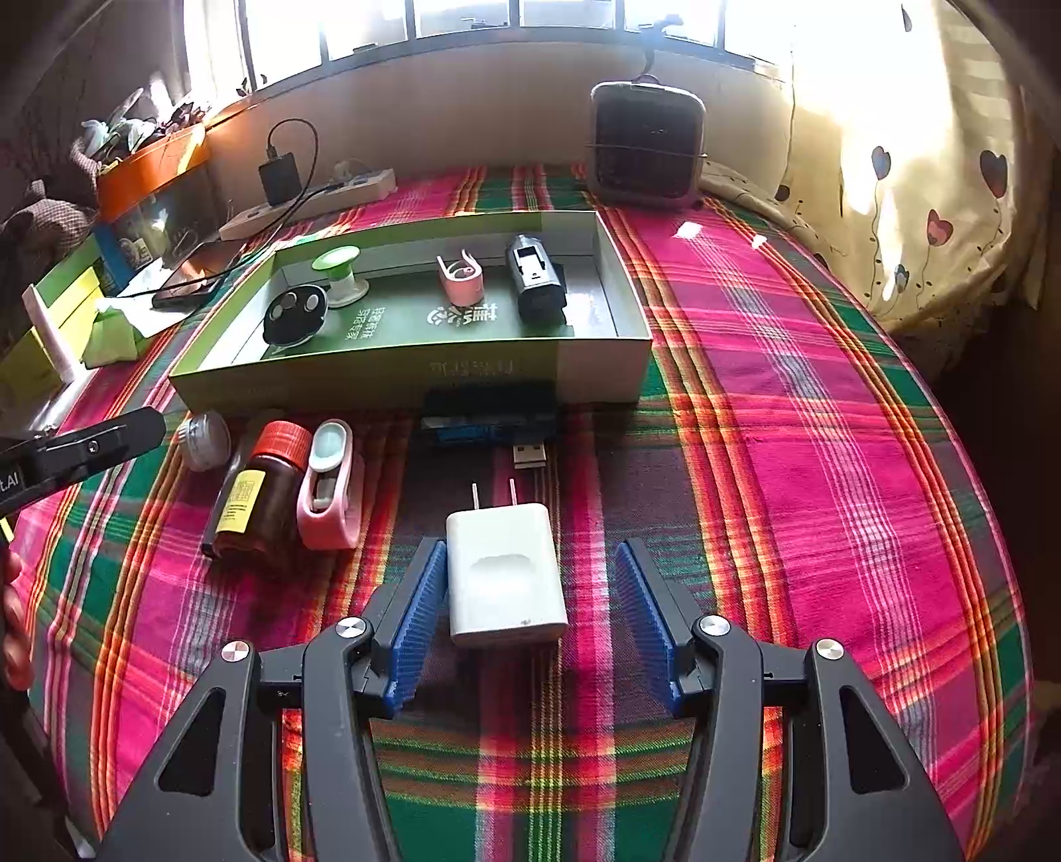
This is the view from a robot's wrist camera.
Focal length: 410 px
### To push the white charger near (506, 594) away from the small bottle near (256, 528), which side of the white charger near (506, 594) does my hand go on, right or left, from the camera's view?
Left

### Under the rule 'ignore the white charger near (506, 594) unless it is the nearer of it and the power strip near (370, 187) to the lens', is the white charger near (506, 594) ignored?
No

### If the goal is to get the small bottle near (256, 528) farther from the photo's vertical midline, should I tap its left or right side?
Right

